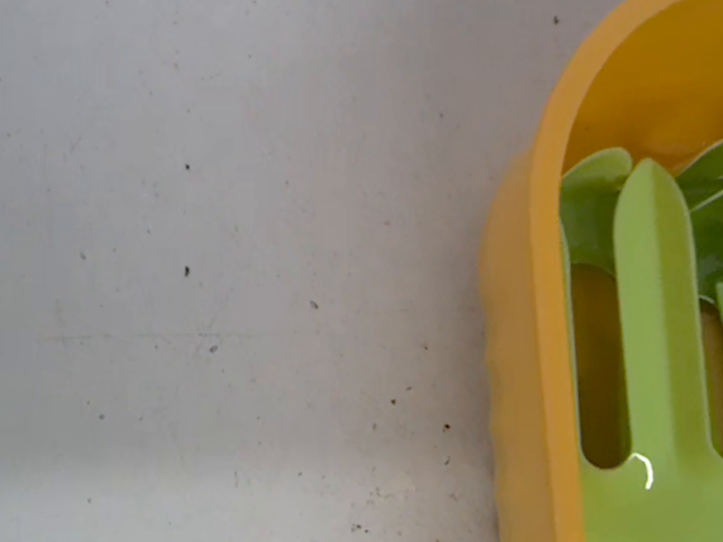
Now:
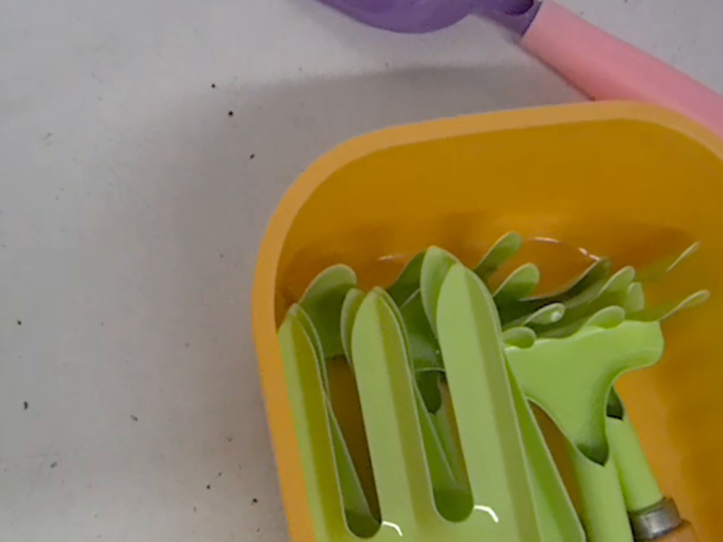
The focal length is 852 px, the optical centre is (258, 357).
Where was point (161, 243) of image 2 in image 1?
[371, 89]
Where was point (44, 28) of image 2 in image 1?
out of view
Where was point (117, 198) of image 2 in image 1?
[323, 23]
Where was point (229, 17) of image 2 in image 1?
out of view
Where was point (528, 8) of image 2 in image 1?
out of view
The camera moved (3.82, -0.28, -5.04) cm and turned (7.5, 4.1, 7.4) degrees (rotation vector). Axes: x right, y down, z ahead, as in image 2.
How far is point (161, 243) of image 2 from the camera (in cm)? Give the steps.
Match in image 1: (371, 89)
Lens distortion: small, but non-square pixels can throw off triangulation
Depth ≈ 27.9 cm
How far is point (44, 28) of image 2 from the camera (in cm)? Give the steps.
Match in image 1: out of view, so can't triangulate
Depth ≈ 28.5 cm
